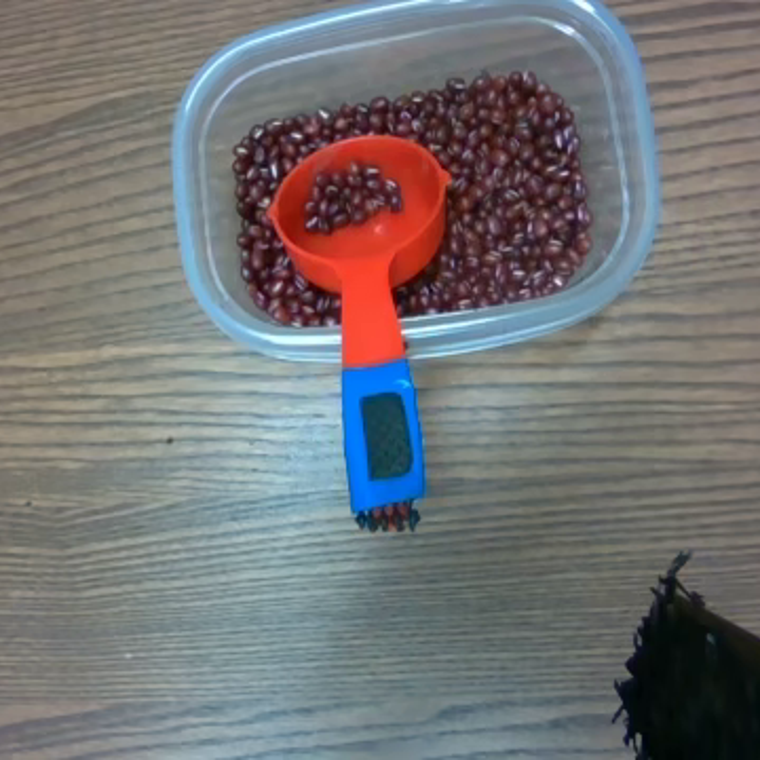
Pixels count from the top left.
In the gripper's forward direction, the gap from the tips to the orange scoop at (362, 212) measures 21 cm.
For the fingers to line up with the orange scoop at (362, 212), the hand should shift 2 cm to the right.
